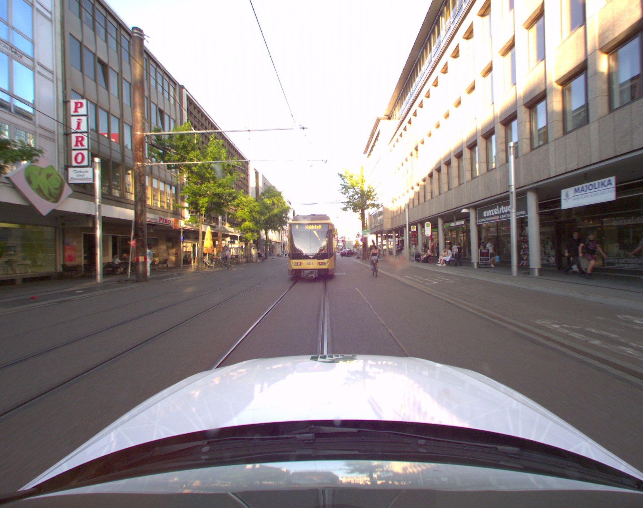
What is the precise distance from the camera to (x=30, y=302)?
940cm

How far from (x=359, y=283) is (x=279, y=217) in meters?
36.8

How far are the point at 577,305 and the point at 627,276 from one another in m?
7.17

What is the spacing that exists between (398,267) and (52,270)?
2121 centimetres

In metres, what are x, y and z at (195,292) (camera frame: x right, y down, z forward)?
(-4.89, 1.47, 11.35)

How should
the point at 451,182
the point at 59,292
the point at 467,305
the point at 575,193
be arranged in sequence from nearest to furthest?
the point at 467,305, the point at 575,193, the point at 59,292, the point at 451,182

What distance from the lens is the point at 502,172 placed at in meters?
13.7

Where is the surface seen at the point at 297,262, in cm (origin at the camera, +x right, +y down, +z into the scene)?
(-106, 36, 1322)

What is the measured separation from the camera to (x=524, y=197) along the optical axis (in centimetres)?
1276

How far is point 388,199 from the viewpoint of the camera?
124ft

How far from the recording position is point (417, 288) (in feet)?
36.3

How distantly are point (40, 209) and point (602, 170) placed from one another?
20.9 m

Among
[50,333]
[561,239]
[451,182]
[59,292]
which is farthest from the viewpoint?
[451,182]

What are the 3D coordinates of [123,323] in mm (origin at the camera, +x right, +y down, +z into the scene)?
(-4516, 1561, 6720)

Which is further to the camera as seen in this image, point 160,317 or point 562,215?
point 562,215

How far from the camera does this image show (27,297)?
1034 centimetres

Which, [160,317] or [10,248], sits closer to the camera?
[160,317]

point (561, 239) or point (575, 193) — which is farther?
point (561, 239)

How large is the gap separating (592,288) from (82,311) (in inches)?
570

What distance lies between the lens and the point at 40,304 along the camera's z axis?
918 cm

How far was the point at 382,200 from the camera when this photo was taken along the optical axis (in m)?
38.2

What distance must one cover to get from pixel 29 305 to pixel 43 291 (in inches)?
135

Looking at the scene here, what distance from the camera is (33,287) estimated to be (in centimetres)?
1299
